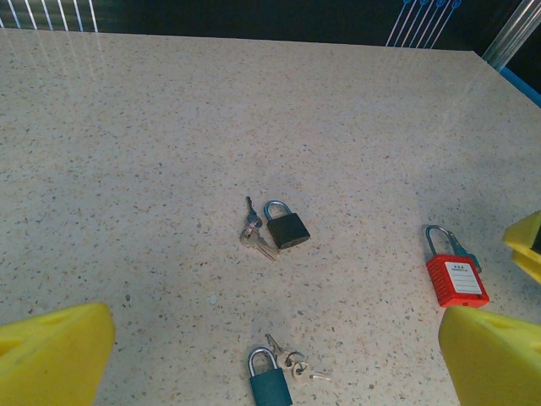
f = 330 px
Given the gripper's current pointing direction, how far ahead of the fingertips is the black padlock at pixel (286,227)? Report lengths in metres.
0.196 metres
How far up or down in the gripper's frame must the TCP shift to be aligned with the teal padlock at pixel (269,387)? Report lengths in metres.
0.140 metres down
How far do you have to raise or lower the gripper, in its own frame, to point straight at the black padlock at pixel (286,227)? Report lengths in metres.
0.087 metres down
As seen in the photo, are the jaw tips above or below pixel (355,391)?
above
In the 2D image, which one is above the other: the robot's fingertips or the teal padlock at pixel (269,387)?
the robot's fingertips
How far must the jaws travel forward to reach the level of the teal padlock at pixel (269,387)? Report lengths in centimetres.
7.3 centimetres
